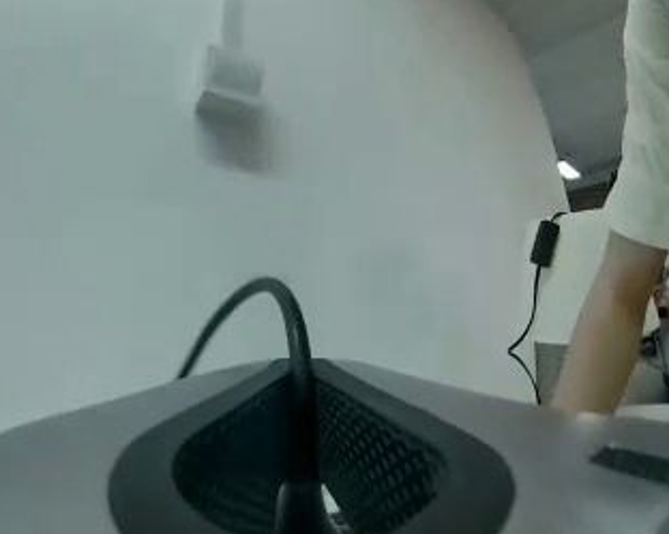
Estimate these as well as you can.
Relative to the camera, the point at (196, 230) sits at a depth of 35.5 centimetres.
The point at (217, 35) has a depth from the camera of 37.5 centimetres.
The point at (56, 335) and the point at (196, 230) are 18.7 centimetres apart.
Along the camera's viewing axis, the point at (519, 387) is 90.3 centimetres out.
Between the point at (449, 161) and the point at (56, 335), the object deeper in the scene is the point at (449, 161).
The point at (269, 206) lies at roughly 42.0 centimetres from the camera.
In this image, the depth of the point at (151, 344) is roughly 31.7 centimetres.
